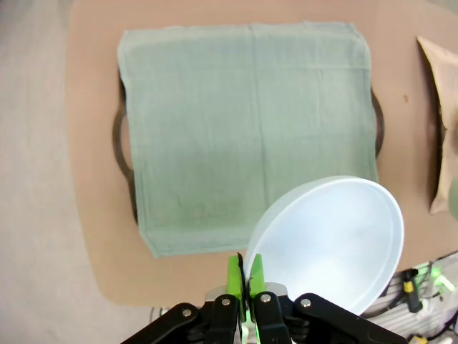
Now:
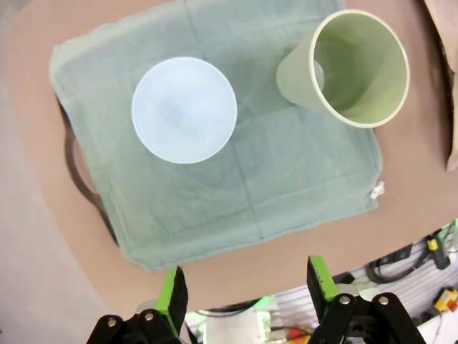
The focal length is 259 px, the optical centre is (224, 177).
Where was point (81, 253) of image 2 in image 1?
[95, 224]
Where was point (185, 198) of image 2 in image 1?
[211, 191]
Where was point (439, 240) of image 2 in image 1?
[414, 284]
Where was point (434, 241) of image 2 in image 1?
[410, 283]
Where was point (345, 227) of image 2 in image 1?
hidden
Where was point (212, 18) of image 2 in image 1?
[268, 47]
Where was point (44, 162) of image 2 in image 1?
[87, 127]
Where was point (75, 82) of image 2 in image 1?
[141, 65]
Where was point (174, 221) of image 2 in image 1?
[196, 210]
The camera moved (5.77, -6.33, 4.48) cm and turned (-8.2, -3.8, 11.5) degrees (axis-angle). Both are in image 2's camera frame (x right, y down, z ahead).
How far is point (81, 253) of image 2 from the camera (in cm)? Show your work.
In image 1: (95, 224)
Lens distortion: too large to triangulate
Depth ~ 35.9 cm
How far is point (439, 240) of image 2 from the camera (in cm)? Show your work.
In image 1: (414, 284)
Lens distortion: too large to triangulate
Depth ~ 52.4 cm
